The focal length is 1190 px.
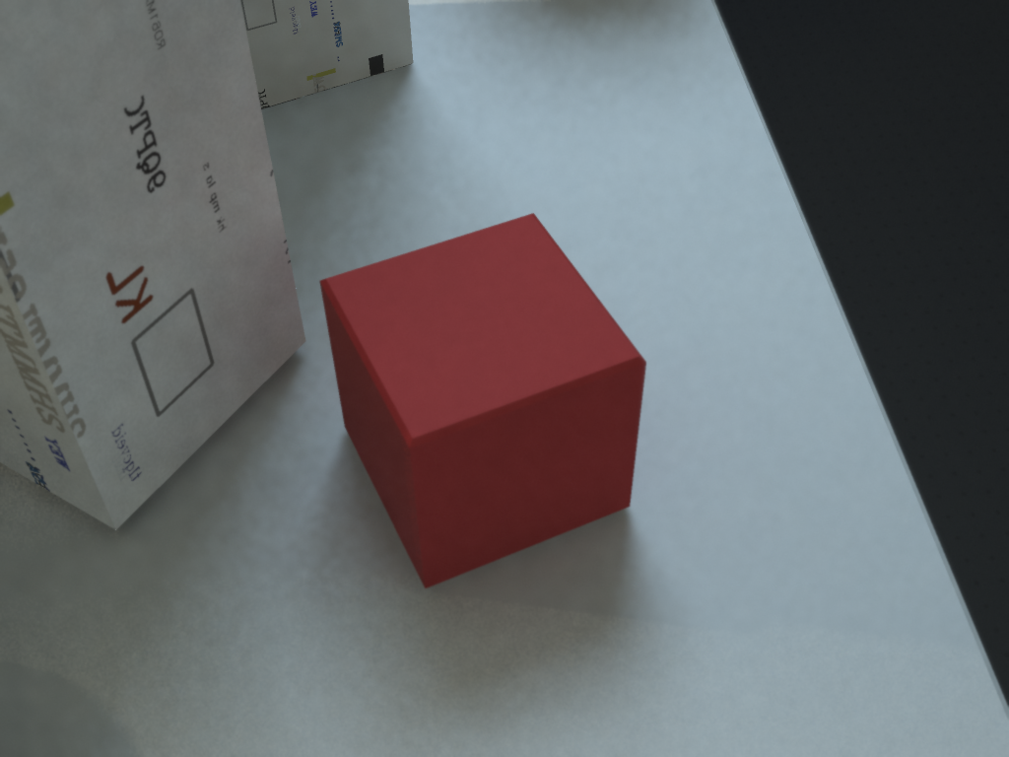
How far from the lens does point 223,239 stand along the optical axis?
242 millimetres

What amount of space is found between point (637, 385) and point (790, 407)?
0.064m

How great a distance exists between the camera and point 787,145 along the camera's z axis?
1.517 meters

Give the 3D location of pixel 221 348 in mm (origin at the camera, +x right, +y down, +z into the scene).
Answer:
(-61, -6, 256)

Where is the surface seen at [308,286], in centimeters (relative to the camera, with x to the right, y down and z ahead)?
(-5.0, -2.3, 30.3)

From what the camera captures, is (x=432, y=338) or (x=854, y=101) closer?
(x=432, y=338)

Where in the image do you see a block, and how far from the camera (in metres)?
[485,394], 0.214 metres

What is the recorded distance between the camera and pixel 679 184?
1.079 feet

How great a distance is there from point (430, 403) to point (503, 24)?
0.687ft

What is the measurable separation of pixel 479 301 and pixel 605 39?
0.178 m

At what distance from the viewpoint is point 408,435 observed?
0.684 ft

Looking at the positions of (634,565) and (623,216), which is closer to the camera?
(634,565)

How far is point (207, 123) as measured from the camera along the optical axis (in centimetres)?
22.4

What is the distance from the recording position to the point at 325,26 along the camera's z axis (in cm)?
34.5

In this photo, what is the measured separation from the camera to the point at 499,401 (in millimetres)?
213

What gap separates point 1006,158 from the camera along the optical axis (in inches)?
58.83

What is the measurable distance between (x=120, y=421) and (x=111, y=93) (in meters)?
0.068
